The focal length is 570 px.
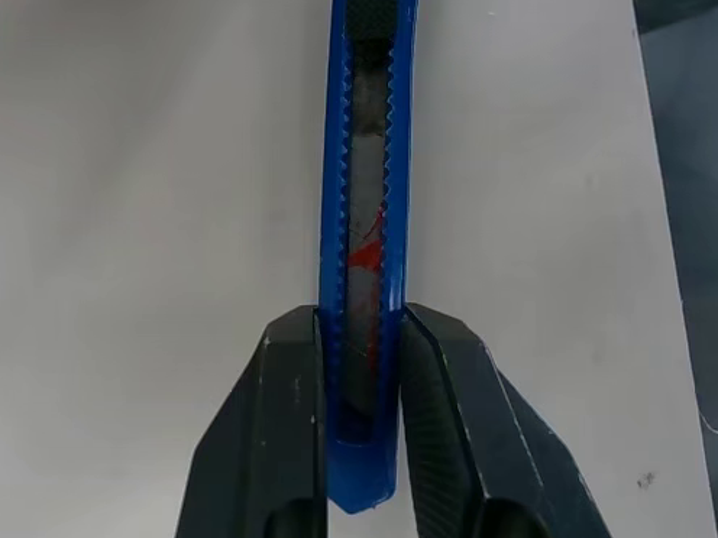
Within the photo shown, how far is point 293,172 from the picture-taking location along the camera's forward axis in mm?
98

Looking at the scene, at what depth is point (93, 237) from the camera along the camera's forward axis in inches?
4.02

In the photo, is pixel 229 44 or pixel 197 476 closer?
pixel 197 476

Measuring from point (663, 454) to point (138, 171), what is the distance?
0.332 ft

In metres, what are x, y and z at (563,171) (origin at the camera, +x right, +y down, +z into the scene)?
(0.034, -0.016, 0.097)

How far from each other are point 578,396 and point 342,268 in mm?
43

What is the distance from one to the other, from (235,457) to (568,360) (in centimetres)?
5.6

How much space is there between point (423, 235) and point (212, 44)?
2.10 inches

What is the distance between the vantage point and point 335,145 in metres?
0.10

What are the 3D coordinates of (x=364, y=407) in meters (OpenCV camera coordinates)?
(0.001, 0.023, 0.094)

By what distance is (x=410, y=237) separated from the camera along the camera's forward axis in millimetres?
95

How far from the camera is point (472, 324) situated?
0.09 metres

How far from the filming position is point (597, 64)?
0.10 meters

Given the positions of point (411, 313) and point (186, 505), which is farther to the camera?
point (411, 313)

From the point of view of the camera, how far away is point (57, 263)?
0.336 feet

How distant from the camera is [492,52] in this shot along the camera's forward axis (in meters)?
0.10

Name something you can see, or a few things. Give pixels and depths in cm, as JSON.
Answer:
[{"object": "blue cutter", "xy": [361, 204], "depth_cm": 9.8}]
